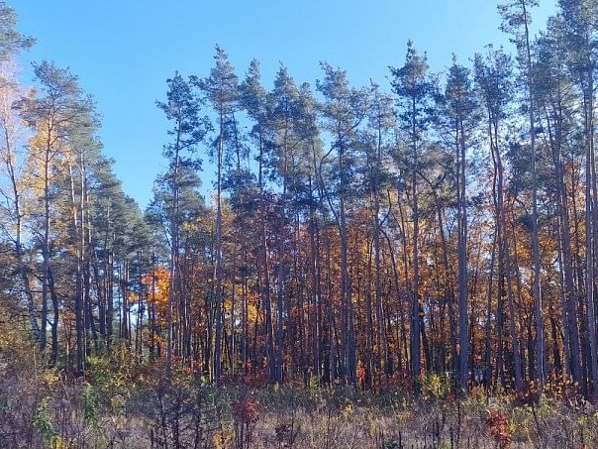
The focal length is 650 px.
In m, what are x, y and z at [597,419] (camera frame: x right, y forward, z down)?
(5.57, 11.18, 3.62)

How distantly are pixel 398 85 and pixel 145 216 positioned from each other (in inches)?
680

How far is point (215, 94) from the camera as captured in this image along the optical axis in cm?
2683

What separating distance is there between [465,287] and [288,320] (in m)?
15.0

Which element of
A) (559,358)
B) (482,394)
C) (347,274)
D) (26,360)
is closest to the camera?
(26,360)

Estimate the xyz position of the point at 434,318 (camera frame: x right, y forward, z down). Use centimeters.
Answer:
(710, 3302, 491)

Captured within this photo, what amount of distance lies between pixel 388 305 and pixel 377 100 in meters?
11.4

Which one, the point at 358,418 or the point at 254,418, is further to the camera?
the point at 358,418

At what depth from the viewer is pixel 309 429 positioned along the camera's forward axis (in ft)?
32.2

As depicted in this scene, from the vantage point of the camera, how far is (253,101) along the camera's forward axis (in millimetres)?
26797

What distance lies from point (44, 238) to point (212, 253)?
7.71 m

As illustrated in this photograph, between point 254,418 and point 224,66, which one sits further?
point 224,66

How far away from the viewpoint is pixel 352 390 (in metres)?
16.2

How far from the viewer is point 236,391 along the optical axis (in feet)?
47.8

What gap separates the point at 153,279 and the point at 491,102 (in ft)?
83.3

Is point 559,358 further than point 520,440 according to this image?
Yes

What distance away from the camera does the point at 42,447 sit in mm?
7389

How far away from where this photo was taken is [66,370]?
16.9m

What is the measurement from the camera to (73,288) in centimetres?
3231

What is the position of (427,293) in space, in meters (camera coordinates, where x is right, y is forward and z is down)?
(6.55, 32.24, 3.52)

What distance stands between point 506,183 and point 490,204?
1.72 m

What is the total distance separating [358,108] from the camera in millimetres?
25838

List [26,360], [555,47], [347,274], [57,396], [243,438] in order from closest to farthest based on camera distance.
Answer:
[243,438] → [57,396] → [26,360] → [555,47] → [347,274]
